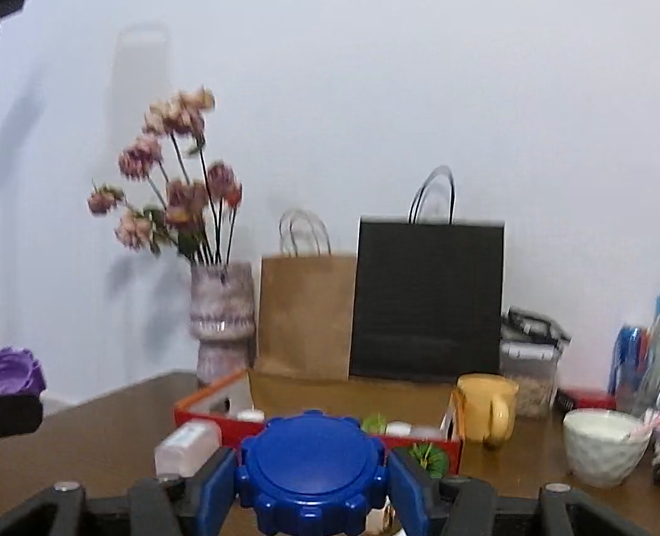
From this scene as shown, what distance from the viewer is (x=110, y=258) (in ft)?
3.642

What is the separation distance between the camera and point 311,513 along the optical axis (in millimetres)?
115

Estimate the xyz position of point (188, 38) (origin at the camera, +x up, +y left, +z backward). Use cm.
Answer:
(60.0, 34.8, -105.1)

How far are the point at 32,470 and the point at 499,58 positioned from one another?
3.460 feet

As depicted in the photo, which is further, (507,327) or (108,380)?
(108,380)

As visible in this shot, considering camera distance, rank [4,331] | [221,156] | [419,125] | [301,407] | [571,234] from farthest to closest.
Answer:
[4,331] → [221,156] → [419,125] → [571,234] → [301,407]

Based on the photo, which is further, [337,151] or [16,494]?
[337,151]

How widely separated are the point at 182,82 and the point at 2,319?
96.2 cm

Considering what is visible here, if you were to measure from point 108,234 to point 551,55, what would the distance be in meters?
1.119

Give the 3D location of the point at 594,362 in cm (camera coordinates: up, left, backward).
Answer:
(-16.4, -51.6, -78.8)

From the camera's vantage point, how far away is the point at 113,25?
1.132m

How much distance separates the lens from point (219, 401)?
0.616 metres

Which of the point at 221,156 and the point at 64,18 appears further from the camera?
the point at 64,18

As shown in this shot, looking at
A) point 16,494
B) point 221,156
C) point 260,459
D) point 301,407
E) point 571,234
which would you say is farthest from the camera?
point 221,156

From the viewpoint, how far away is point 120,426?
0.620 meters

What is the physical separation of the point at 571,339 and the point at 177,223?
2.508 feet

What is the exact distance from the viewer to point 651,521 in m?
0.349

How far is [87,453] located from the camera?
50.8 centimetres

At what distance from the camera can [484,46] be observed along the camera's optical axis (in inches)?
33.55

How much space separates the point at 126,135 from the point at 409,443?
1.041 meters

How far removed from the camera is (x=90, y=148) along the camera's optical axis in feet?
3.731

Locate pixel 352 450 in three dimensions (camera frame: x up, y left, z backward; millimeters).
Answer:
(-56, -7, -136)

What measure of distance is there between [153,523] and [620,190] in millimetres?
949
